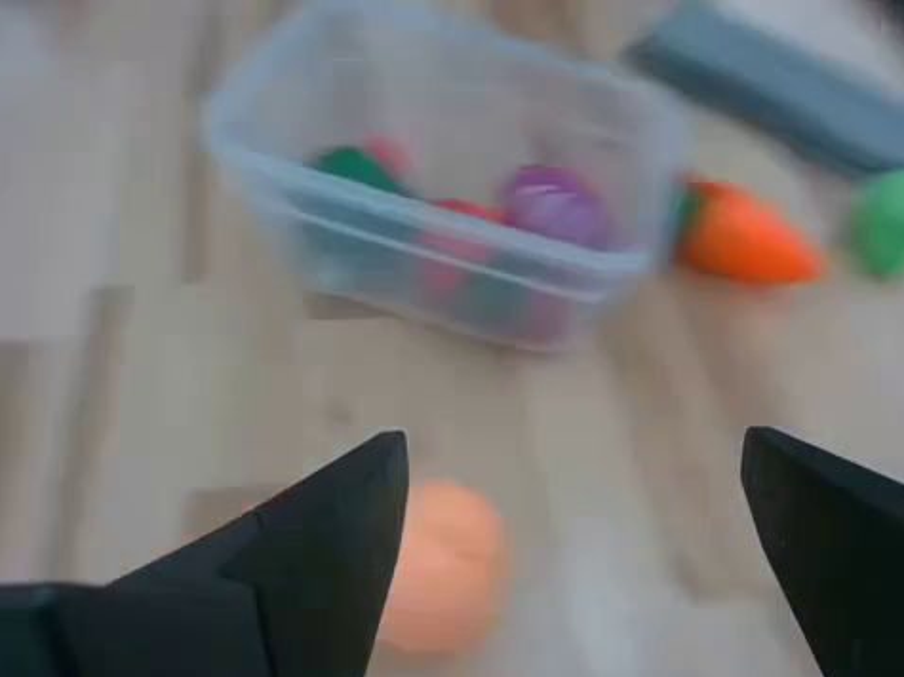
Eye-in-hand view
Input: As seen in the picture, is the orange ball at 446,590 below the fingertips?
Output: Yes.
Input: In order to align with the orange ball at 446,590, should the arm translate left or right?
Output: Left.
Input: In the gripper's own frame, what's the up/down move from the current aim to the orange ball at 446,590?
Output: Down by 0.076 m.
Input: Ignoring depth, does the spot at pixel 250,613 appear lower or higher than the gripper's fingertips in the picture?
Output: Lower.
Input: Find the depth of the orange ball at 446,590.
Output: Approximately 0.182 m.
